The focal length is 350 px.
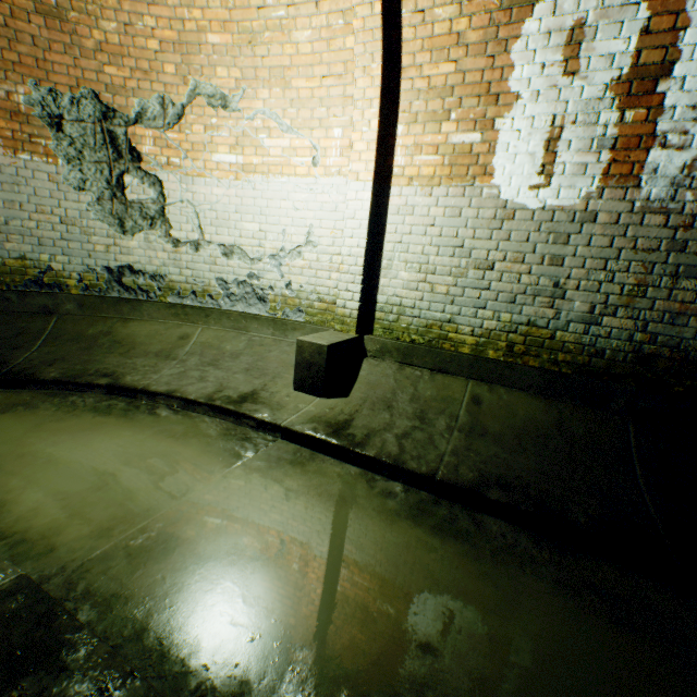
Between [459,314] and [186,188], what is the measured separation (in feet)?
11.7

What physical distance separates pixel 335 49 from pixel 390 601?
4463 millimetres

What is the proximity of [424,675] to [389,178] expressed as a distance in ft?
12.3

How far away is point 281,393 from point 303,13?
12.0 ft

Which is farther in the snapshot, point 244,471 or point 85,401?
point 85,401

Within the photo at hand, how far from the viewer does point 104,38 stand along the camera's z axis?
3717 mm

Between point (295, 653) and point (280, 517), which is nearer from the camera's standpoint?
point (295, 653)

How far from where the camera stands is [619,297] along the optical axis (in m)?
2.92

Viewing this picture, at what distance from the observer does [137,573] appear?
1.53 meters

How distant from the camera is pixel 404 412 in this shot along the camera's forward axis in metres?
3.13

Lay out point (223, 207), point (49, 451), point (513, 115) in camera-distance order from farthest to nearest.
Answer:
point (223, 207) > point (513, 115) > point (49, 451)

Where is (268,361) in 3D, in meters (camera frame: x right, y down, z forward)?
(-0.90, 0.14, 3.93)

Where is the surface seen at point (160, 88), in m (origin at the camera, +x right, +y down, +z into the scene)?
(-2.13, -2.94, 3.94)

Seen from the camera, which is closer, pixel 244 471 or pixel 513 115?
pixel 244 471

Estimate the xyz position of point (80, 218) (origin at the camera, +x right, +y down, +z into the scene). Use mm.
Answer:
(-3259, -1580, 4230)

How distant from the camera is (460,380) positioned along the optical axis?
3391mm

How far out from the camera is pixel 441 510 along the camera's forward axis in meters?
2.19

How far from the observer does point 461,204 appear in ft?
10.9

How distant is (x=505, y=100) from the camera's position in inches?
118

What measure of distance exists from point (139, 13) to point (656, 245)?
536 centimetres

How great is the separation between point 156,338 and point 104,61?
3064mm

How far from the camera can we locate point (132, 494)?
201 centimetres

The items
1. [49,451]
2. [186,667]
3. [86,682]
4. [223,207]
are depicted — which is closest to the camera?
[86,682]
